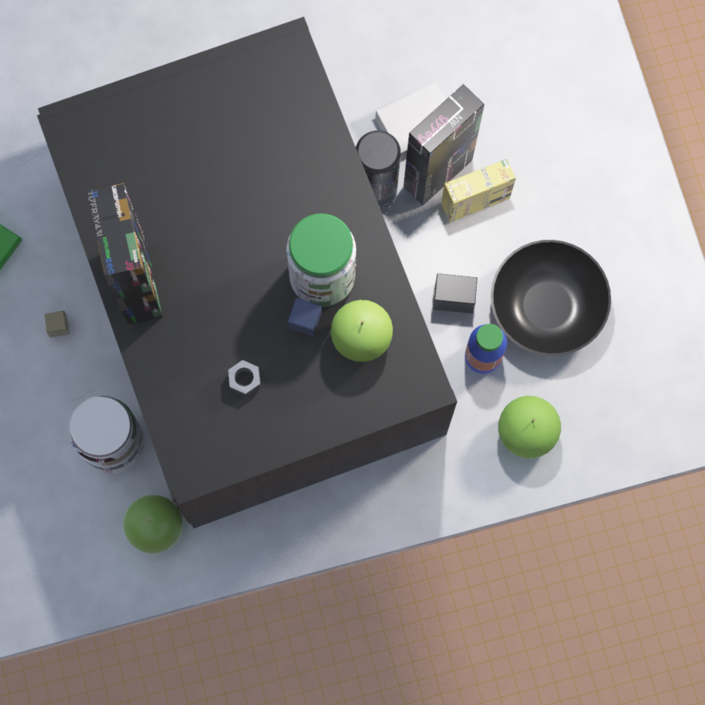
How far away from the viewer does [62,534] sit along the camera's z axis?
1.946m

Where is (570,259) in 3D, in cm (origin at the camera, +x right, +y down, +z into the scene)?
(26.3, -11.2, 200.4)

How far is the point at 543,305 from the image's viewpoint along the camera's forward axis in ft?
6.593

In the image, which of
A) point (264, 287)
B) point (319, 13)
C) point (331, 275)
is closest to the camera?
point (331, 275)

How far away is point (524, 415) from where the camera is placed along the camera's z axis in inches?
75.37

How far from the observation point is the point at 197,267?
182.2 centimetres

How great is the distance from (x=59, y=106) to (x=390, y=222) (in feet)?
1.405

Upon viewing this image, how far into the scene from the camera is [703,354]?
200.0 centimetres

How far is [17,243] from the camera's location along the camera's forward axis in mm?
2020

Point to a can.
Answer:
(381, 163)

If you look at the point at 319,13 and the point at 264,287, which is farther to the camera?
the point at 319,13

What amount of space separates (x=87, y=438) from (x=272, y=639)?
89.3 cm

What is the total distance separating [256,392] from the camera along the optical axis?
70.45 inches

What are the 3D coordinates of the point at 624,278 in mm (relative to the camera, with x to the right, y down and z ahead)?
(331, -89, 2022)

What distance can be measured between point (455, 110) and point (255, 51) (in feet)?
0.770

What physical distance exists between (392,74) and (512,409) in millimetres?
463

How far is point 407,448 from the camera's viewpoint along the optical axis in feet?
6.438

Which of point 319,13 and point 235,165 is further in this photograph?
point 319,13
